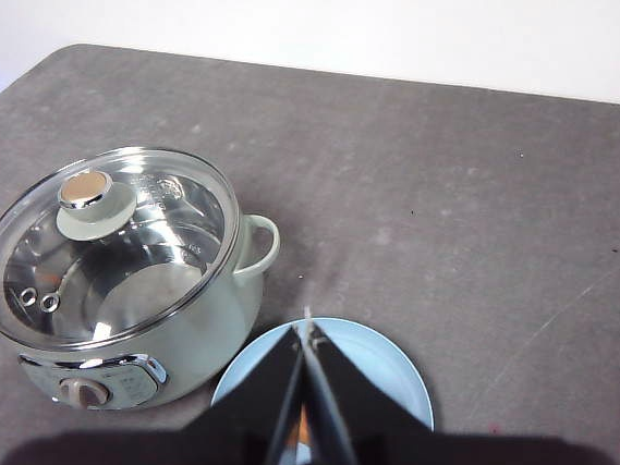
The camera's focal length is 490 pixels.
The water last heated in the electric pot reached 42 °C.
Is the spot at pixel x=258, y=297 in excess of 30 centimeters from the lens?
yes

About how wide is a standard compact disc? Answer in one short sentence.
A standard compact disc is about 12 centimetres across.

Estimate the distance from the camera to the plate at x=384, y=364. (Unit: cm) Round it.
roughly 48 centimeters

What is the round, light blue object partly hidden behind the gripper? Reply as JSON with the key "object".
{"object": "plate"}

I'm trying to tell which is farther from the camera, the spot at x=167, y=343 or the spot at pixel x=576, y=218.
the spot at pixel x=576, y=218

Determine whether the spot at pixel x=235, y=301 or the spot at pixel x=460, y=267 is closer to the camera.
the spot at pixel x=235, y=301

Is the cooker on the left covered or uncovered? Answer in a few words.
Covered by its lid

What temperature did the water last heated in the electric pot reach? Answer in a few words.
42 °C

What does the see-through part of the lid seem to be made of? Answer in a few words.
Clear glass

